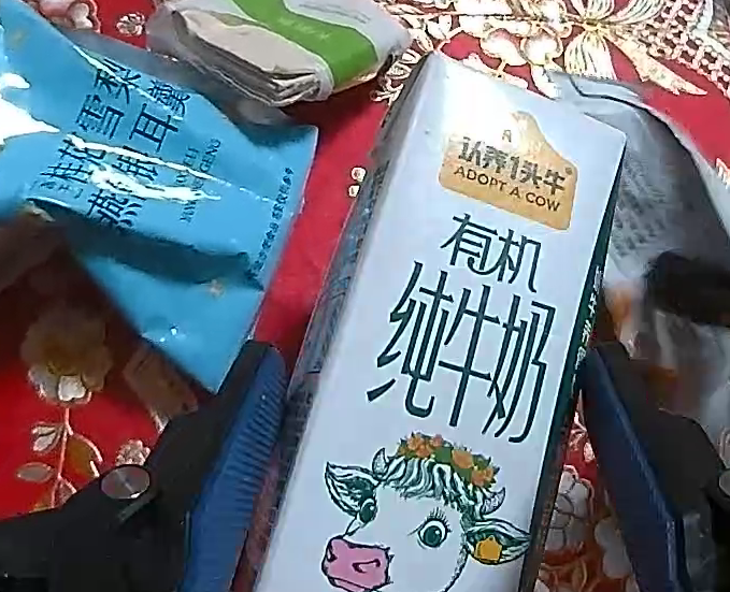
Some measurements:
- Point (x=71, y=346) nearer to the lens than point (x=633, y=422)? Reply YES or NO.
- NO.
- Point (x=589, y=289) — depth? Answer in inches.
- 4.7 inches.
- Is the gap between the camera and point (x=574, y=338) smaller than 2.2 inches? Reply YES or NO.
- NO.
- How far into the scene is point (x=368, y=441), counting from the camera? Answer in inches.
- 4.2 inches.
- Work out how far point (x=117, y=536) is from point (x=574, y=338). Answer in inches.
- 3.2 inches.
